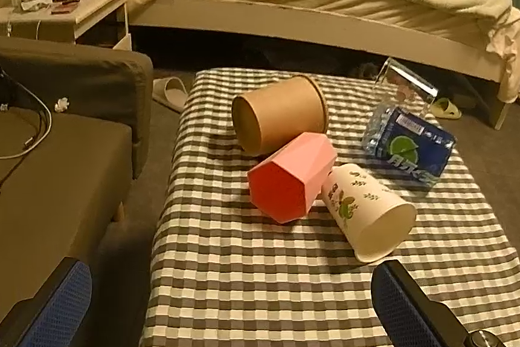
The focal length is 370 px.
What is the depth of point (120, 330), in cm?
74.8
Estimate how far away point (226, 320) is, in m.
0.282
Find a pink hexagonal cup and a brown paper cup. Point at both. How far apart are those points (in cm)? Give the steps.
Pink hexagonal cup: at (285, 181), depth ≈ 33.9 cm
Brown paper cup: at (269, 115), depth ≈ 39.9 cm
Gap in the image plane ≈ 6.8 cm
Depth gap = 39.9 − 33.9 = 6.0 cm
Total distance = √(gap in the image plane² + depth gap²) = √(6.8² + 6.0²) = 9.1 cm
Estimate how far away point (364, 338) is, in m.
0.271
